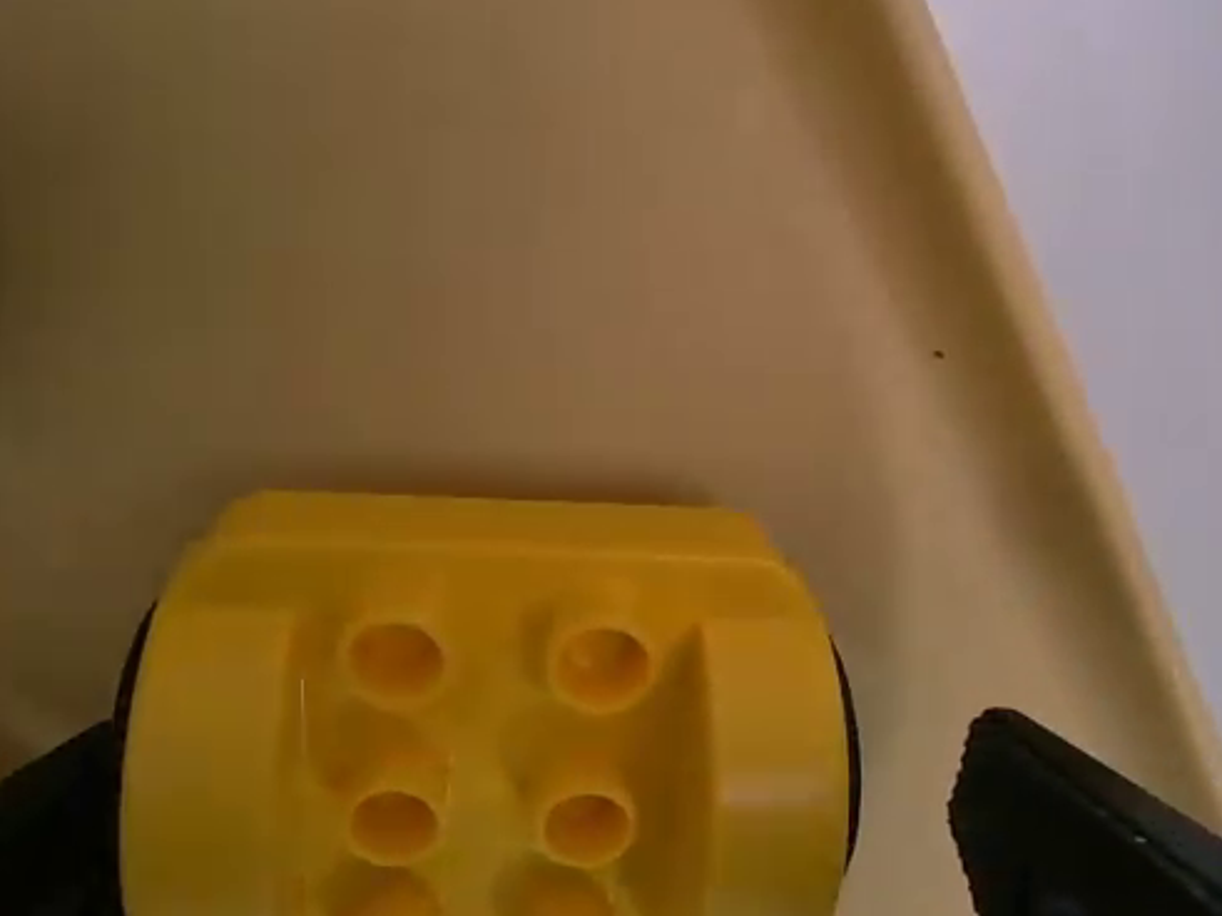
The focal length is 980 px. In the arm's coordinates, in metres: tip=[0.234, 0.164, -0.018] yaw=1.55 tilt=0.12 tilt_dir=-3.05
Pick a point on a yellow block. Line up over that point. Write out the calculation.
Yellow block: pixel (494, 745)
Where the gripper would land: (556, 770)
Offset right in the image ≈ -0.005 m
Offset up in the image ≈ 0.010 m
Image right, in the arm's axes = (cos(yaw), sin(yaw)) = (cos(1.55), sin(1.55)) = (0.021, 1.000)
Image up, in the arm's axes = (-sin(yaw), cos(yaw)) = (-1.000, 0.021)
Move = offset right × image right + offset up × image up = -0.005 × (0.021, 1.000) + 0.010 × (-1.000, 0.021) = (-0.010, -0.005) m
Goal = tip + move = (0.234, 0.164) + (-0.010, -0.005) = (0.224, 0.159) m
Length of the move = √((-0.010)² + (-0.005)²) = 0.011 m
Lined up before moving (within 0.02 m)? 0.011 < 0.02, so yes
